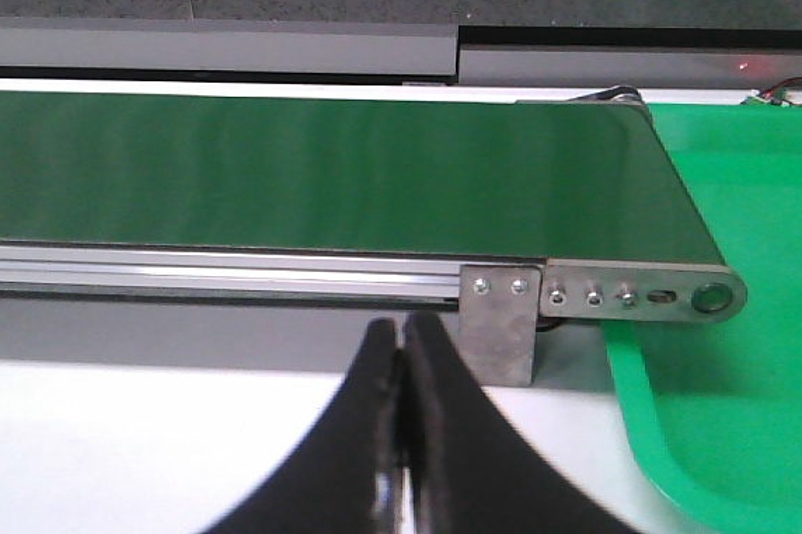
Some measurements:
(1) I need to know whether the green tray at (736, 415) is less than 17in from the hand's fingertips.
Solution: yes
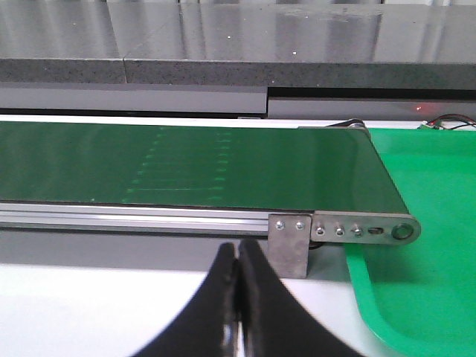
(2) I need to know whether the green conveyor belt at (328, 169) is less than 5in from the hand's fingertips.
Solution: no
